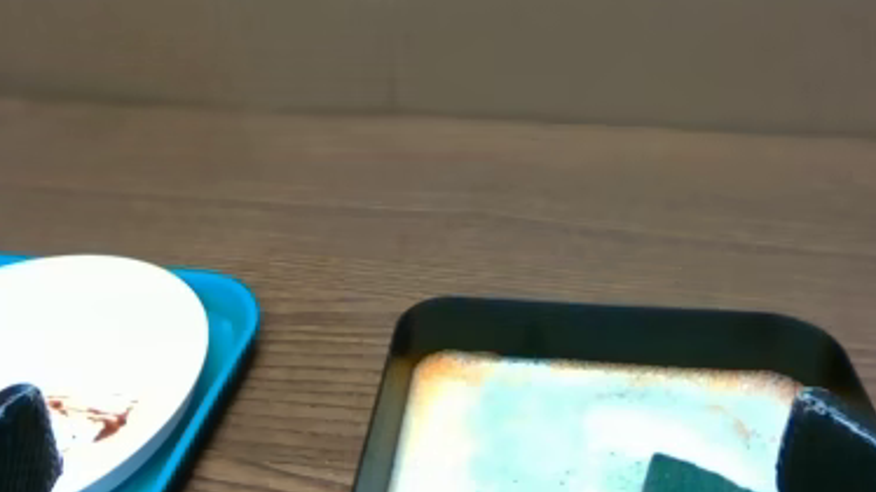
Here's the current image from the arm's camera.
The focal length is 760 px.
the plate at (x=78, y=324) fingertip range (metres):
0.372
